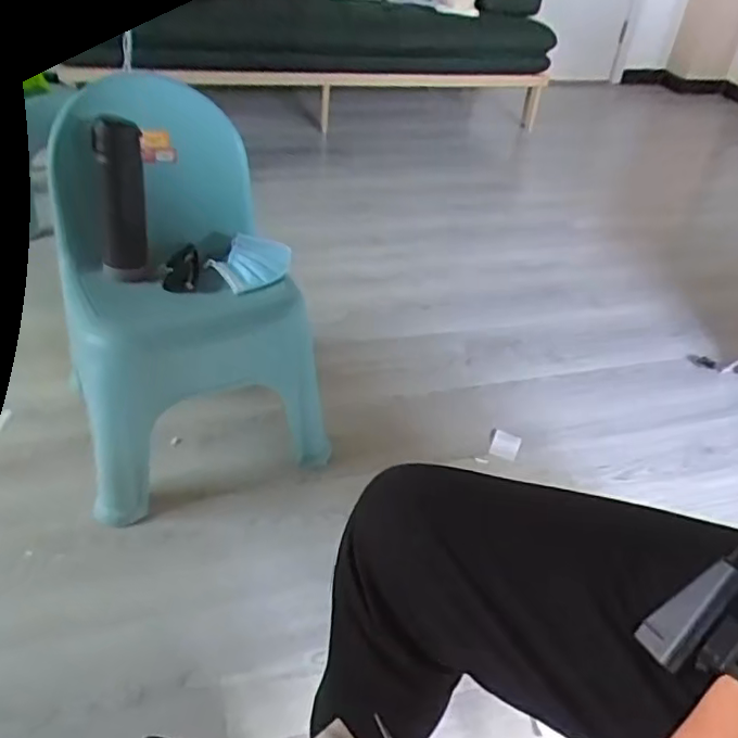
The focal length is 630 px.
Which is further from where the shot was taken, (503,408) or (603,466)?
(503,408)

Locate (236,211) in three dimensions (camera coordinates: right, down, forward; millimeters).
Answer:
(-232, -275, 1106)

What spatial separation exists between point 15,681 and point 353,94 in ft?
7.986

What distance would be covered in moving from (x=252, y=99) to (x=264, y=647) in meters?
1.986

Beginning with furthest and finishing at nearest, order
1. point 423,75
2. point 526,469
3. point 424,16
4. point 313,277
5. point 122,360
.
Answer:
point 423,75 → point 424,16 → point 313,277 → point 526,469 → point 122,360

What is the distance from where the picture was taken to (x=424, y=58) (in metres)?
2.418

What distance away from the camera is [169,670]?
81.3 centimetres

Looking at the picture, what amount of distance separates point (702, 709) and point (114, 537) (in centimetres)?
86.7

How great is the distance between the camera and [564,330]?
5.450 feet

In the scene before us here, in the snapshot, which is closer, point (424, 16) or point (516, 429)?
point (516, 429)

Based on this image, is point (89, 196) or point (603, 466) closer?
point (89, 196)

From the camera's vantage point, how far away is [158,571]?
92.1cm

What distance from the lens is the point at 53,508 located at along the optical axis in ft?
3.366

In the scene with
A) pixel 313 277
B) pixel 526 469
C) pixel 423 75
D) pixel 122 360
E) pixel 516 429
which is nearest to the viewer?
pixel 122 360

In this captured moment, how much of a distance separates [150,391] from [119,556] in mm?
259

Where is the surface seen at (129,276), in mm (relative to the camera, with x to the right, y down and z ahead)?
(-378, -147, 1002)

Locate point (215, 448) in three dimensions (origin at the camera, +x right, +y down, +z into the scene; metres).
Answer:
(-0.287, 0.149, 1.187)

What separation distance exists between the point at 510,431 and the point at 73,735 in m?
0.907

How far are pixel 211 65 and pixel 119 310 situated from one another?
174.2 cm

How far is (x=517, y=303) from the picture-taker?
176.6cm

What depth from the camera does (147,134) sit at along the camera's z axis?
38.94 inches

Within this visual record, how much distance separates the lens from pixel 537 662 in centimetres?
39.6

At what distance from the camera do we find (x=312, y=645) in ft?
2.809
